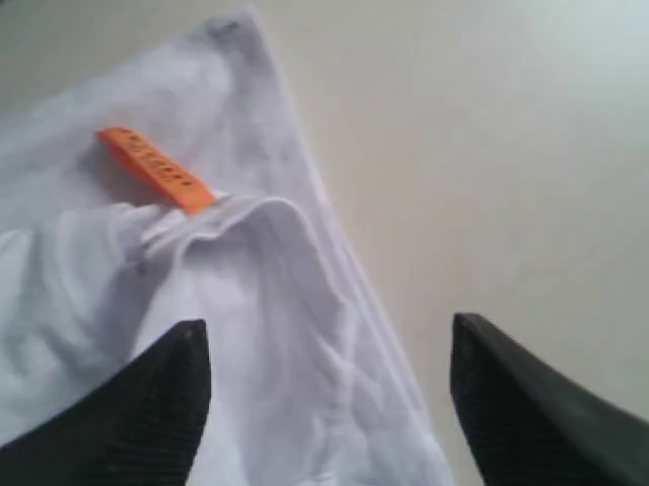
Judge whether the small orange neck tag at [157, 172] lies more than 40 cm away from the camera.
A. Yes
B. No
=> B
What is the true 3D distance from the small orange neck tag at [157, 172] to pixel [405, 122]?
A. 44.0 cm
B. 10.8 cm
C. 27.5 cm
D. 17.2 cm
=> B
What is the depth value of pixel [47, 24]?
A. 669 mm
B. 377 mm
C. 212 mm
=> C
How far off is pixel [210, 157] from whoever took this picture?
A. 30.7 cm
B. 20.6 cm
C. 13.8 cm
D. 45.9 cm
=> B
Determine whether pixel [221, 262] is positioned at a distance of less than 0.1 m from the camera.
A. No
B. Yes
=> A
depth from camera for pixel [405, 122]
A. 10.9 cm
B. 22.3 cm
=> B
